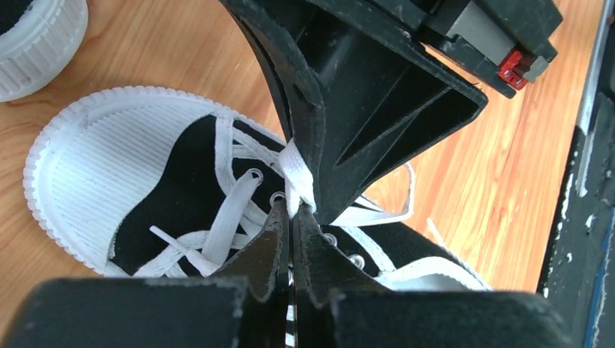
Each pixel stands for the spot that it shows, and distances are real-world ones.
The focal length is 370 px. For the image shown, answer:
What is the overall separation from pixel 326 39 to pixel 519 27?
1.78 inches

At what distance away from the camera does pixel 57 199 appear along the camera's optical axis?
0.445 ft

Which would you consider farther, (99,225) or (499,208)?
(499,208)

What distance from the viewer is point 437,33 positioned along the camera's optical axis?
8.4cm

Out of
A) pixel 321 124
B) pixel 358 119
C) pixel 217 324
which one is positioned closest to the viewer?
pixel 217 324

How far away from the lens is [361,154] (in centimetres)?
13.4

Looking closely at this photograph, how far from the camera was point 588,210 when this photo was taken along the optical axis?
1.119 feet

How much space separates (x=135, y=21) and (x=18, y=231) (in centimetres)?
11.6

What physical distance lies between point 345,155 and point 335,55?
49 mm

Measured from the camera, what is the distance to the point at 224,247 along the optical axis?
5.75 inches

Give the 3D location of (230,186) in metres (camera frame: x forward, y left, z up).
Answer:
(0.161, 0.034, -0.005)

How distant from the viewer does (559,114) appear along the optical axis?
1.098 ft

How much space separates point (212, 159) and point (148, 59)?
7.4 centimetres

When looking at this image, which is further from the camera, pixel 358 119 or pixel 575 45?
pixel 575 45

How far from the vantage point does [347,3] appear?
0.070m

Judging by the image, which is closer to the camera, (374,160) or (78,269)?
(374,160)

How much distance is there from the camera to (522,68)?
0.337 feet

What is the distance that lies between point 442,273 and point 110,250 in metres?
0.140

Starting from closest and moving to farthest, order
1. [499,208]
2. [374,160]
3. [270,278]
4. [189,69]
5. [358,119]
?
[270,278] → [358,119] → [374,160] → [189,69] → [499,208]

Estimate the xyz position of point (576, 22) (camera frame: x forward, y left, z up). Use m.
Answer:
(0.359, -0.259, 0.146)

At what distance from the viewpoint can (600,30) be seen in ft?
1.228

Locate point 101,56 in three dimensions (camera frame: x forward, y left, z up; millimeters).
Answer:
(181, 104, 59)

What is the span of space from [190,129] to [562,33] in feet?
1.187
